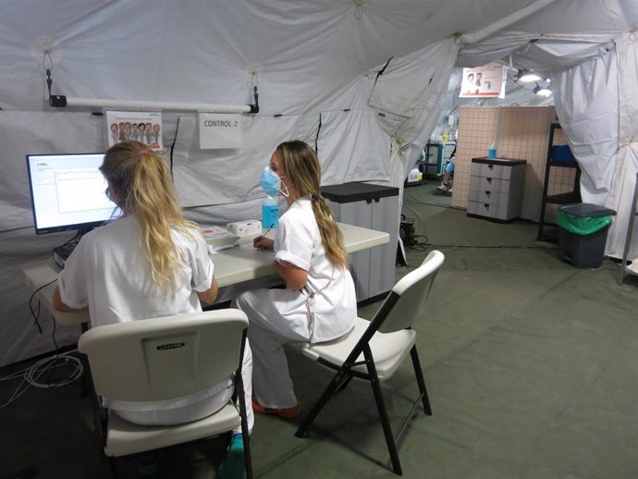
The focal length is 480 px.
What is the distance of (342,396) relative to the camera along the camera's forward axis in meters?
2.34

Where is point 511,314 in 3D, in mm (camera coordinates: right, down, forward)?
(1306, 510, 3250)

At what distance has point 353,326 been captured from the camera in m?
2.01

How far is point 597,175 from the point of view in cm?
439

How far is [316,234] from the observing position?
6.07 ft

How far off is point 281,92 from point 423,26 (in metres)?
1.14

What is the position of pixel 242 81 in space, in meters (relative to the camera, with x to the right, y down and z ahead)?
(-0.45, -0.92, 2.81)

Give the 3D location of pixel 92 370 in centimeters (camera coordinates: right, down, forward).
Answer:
(-57, 33, 121)

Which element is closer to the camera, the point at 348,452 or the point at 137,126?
the point at 348,452

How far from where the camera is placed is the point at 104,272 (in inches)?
52.0

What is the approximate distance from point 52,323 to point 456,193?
535 centimetres

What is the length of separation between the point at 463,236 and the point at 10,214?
4279 millimetres

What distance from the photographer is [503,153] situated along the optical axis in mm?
6098

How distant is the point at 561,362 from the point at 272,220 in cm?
179

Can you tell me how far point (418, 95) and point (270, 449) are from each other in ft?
9.41

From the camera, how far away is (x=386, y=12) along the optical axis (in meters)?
2.96

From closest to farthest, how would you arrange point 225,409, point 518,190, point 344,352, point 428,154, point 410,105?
point 225,409
point 344,352
point 410,105
point 518,190
point 428,154

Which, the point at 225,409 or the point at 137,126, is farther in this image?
the point at 137,126

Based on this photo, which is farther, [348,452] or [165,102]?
[165,102]

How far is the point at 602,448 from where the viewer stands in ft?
6.48

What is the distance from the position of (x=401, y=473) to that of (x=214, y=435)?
0.79 m

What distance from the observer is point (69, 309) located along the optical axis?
1507mm

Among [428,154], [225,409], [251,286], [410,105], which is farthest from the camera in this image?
[428,154]
